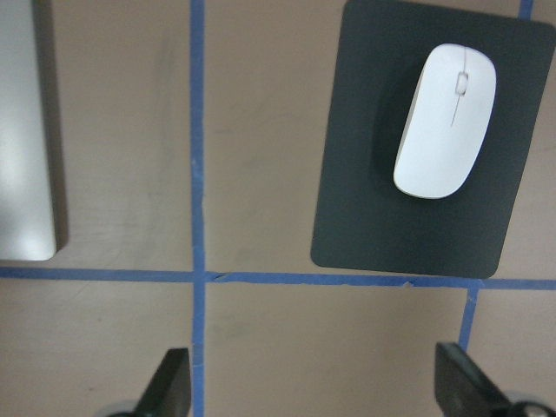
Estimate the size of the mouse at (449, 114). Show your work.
Actual size ≈ 11.3 cm
Edges: (425, 198), (469, 47)
Apparent size = √((469 - 425)² + (198 - 47)²) = 157 px
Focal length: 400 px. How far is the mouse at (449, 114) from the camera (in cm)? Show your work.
Distance from the camera = focal length × actual size / apparent size = 400 × 11.3 / 157 = 28.8 cm
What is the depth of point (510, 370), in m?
0.381
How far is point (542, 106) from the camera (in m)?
0.316
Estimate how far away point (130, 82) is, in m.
0.287
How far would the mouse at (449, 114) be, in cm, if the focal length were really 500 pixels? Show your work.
Distance from the camera = focal length × actual size / apparent size = 500 × 11.3 / 157 = 36.0 cm
